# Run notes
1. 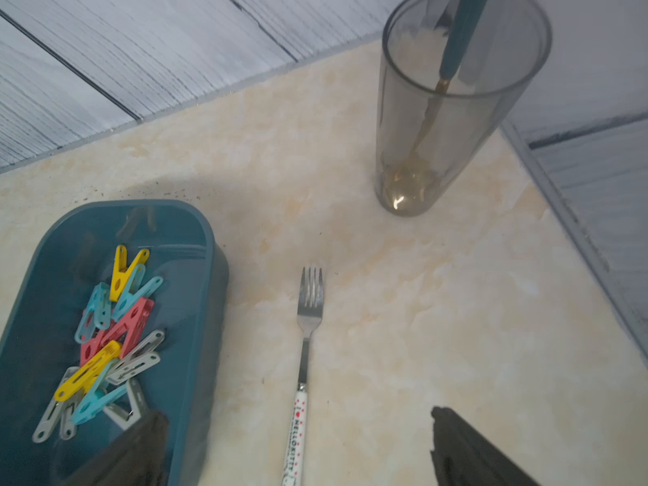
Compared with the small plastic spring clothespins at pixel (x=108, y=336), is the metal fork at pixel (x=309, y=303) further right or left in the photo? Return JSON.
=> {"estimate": "right"}
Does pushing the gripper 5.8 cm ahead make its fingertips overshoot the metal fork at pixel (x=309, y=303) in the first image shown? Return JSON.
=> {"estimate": false}
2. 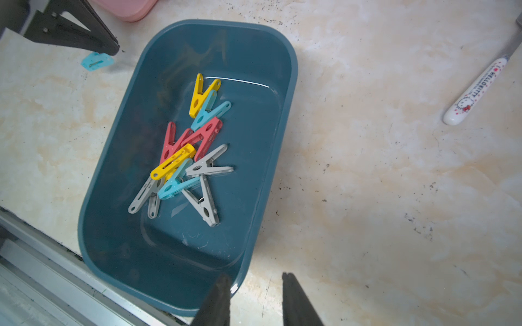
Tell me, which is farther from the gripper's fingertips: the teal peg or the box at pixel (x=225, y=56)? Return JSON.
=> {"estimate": "teal peg"}
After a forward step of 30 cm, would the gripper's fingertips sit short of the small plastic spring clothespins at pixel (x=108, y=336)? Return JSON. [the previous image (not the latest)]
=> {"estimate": false}
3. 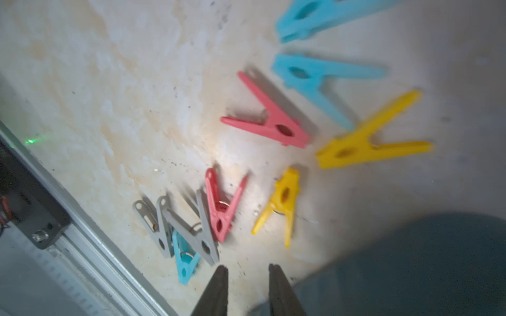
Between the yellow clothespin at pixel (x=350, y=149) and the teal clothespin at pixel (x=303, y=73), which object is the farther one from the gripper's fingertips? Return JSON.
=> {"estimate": "teal clothespin"}
